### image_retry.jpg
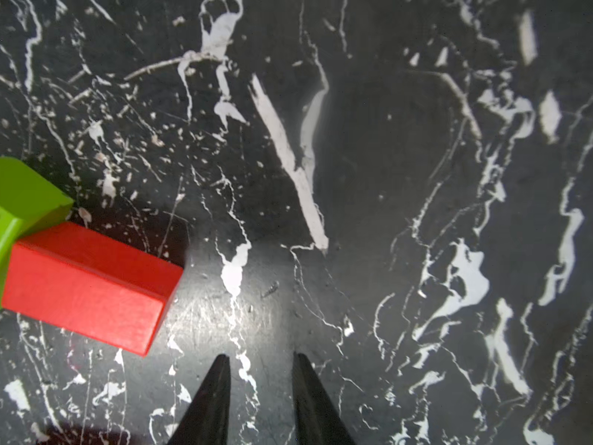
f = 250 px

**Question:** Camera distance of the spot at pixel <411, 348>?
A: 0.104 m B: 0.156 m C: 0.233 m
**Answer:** B

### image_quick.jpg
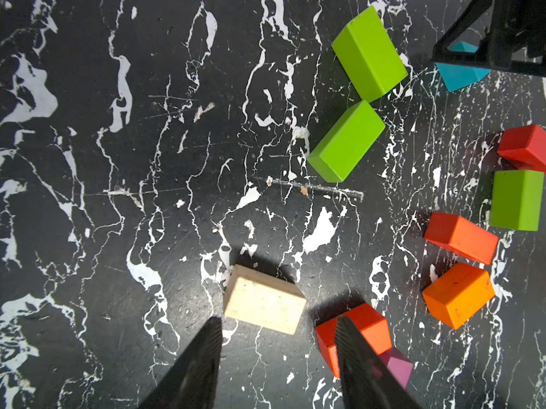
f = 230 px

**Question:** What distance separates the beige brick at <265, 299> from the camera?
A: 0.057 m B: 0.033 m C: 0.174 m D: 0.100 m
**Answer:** C

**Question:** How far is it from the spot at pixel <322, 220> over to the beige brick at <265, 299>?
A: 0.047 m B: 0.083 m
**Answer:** B

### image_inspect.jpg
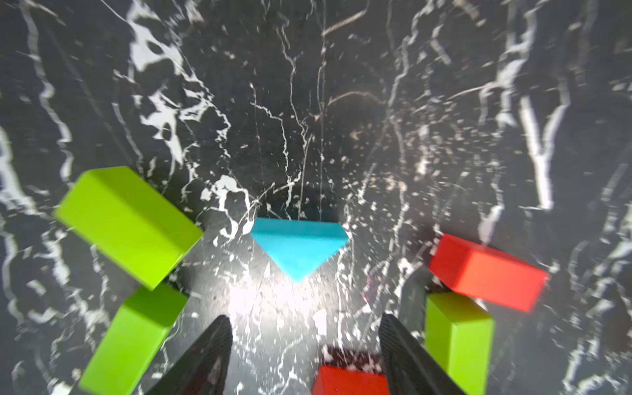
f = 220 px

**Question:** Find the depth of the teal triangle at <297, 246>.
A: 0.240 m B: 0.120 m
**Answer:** B

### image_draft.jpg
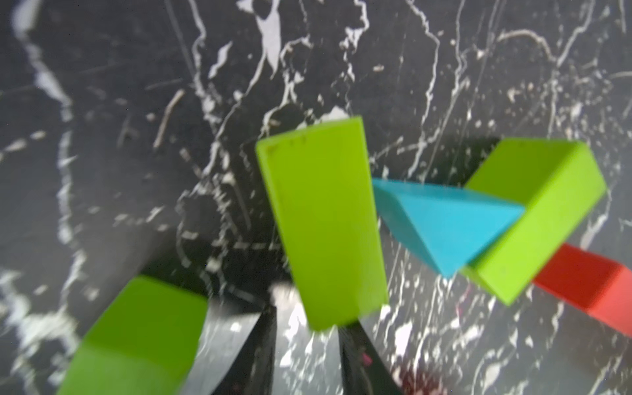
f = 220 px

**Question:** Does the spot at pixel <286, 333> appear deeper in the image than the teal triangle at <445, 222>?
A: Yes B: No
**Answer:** A

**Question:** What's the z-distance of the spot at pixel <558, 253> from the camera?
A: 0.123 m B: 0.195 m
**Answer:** A

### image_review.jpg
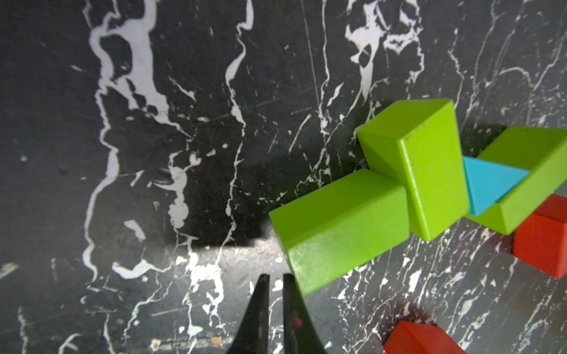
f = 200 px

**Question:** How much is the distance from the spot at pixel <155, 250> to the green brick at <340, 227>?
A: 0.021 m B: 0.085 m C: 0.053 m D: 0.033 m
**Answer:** B

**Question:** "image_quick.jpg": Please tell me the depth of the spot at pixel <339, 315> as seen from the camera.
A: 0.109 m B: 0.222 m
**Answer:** B

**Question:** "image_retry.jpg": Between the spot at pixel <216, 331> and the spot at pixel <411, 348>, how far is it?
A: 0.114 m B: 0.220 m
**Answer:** A

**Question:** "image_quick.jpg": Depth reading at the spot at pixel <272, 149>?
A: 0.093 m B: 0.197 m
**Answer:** B

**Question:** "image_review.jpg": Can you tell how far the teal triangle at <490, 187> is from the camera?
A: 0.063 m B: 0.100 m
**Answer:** B

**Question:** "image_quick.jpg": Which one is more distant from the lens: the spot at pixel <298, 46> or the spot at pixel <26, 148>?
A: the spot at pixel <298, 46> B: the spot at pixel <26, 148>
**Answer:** A

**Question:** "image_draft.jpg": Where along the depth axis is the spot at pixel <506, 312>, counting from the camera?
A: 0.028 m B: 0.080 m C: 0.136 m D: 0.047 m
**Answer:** C

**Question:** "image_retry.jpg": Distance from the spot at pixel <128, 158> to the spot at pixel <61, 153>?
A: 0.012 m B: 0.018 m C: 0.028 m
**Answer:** C

